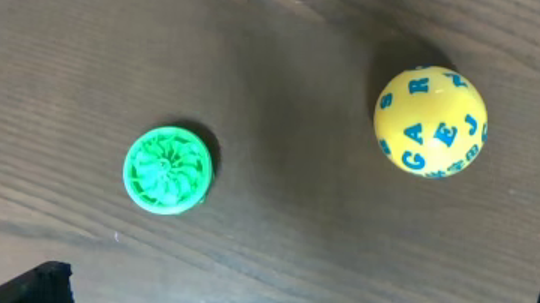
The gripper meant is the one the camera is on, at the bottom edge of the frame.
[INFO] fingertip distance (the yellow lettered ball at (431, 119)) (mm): 184
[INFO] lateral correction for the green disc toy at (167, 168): left
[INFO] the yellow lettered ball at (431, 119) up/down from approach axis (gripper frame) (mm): down by 44
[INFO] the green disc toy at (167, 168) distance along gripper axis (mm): 173
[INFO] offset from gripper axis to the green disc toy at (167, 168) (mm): left by 77 / down by 81
